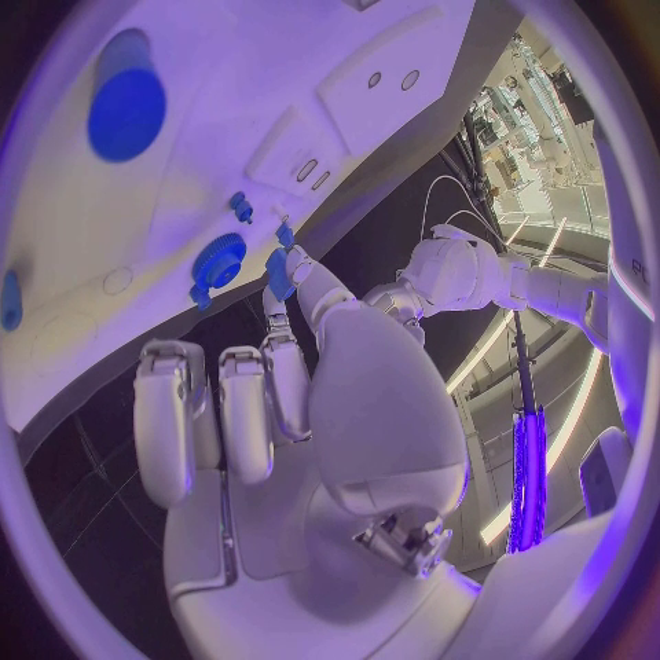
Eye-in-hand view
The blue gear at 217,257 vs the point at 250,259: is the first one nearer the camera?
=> yes
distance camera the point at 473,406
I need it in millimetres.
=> around 2415 millimetres
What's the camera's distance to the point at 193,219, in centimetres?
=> around 10.6 centimetres
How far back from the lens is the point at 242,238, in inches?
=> around 7.0 inches
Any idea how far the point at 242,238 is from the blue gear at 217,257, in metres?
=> around 0.037 metres
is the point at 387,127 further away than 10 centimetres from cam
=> yes
